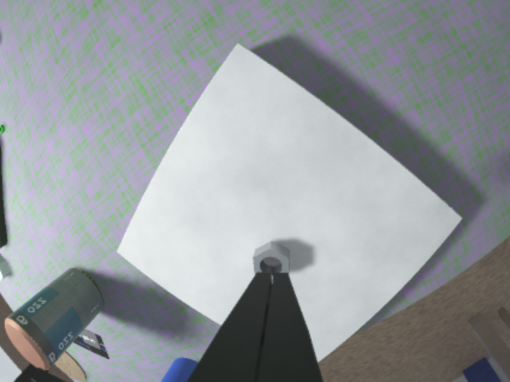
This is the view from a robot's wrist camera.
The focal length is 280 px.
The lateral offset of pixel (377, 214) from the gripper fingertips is 7.0 centimeters right.
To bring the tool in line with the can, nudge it left.
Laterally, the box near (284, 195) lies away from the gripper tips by 0.2 centimeters right.
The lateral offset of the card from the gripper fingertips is 28.7 centimeters left.
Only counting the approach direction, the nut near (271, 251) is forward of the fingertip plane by 7.1 centimeters.
